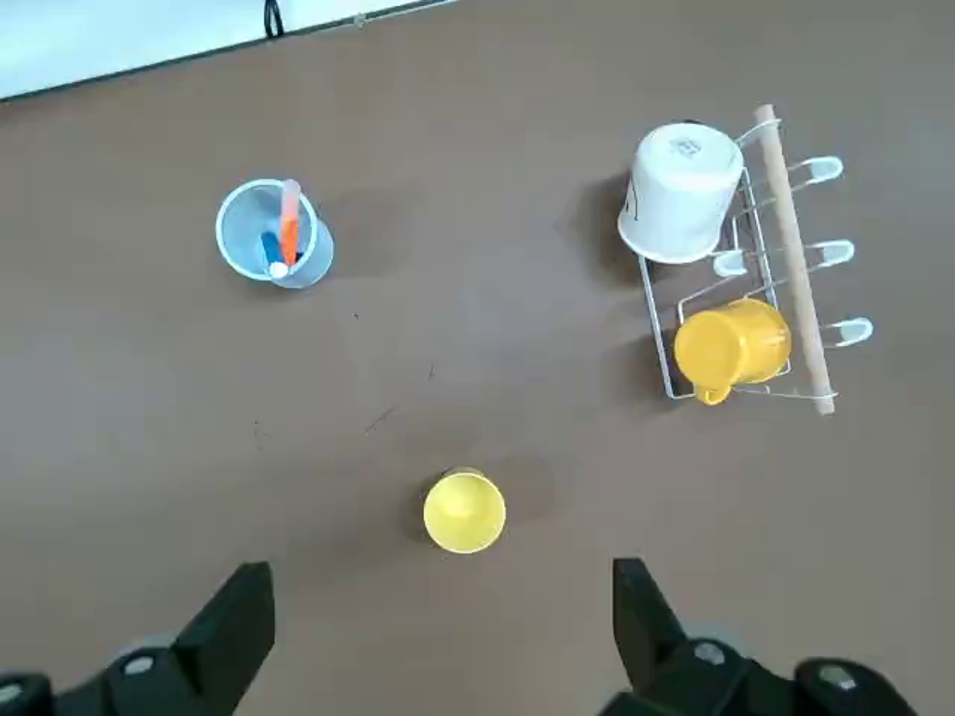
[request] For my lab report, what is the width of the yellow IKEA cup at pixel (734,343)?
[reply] About 9 cm
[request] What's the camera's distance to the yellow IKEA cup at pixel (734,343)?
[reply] About 46 cm
